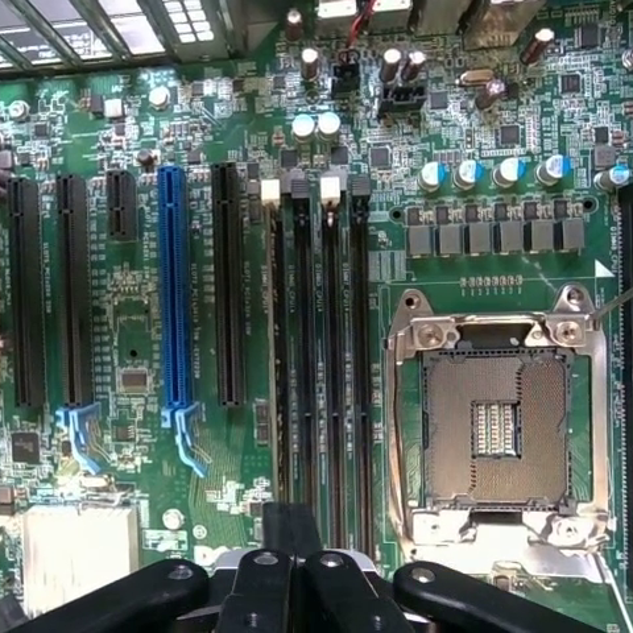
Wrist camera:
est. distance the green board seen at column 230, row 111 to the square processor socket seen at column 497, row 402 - 14.8 centimetres
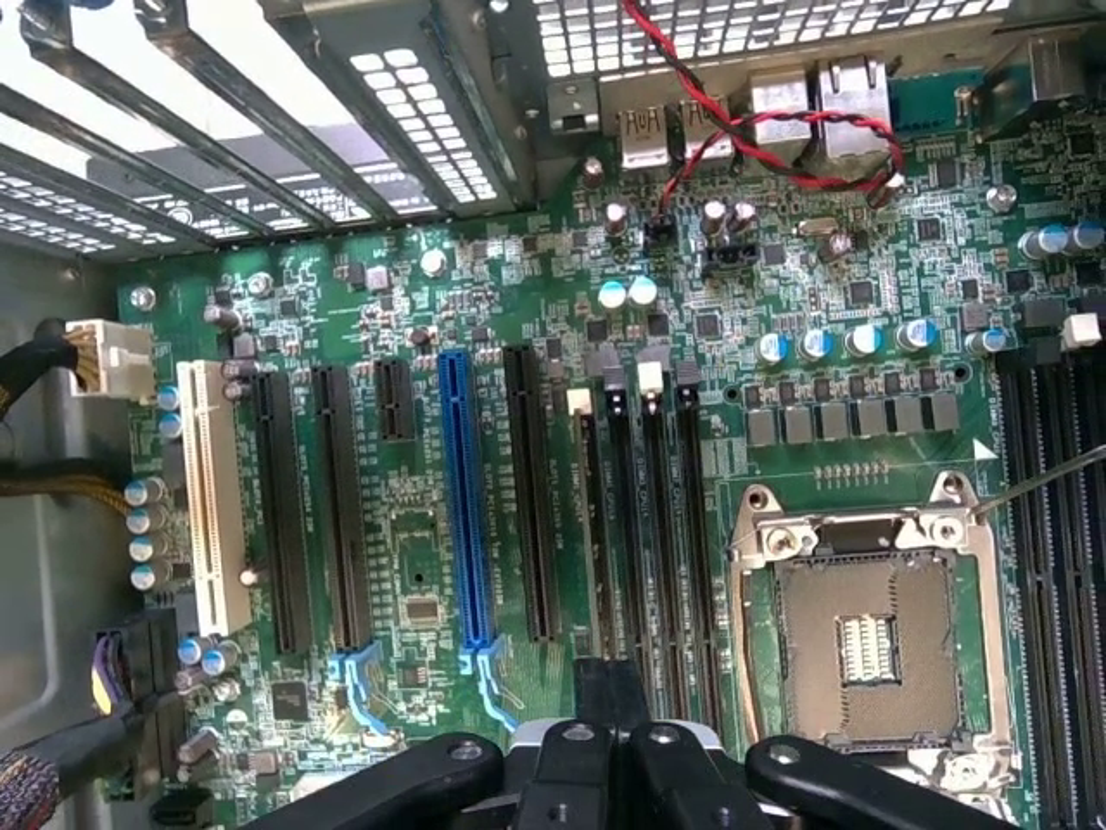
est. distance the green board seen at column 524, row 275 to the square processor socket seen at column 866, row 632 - 15.0 centimetres
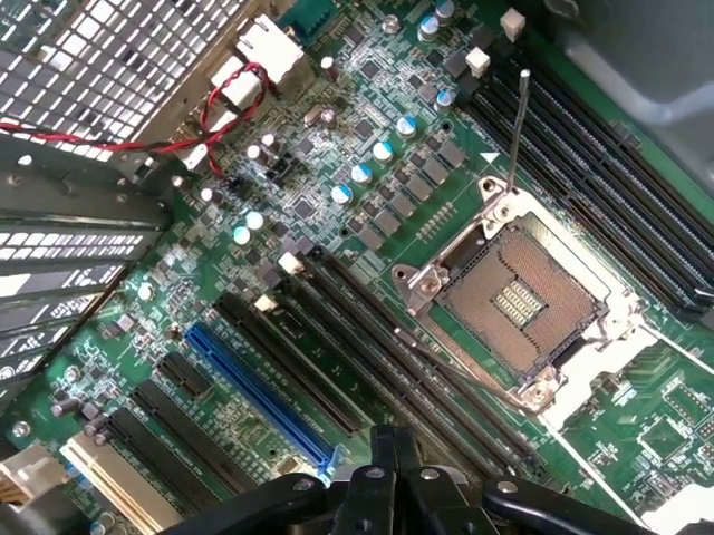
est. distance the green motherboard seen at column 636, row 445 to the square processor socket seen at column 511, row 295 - 9.1 centimetres
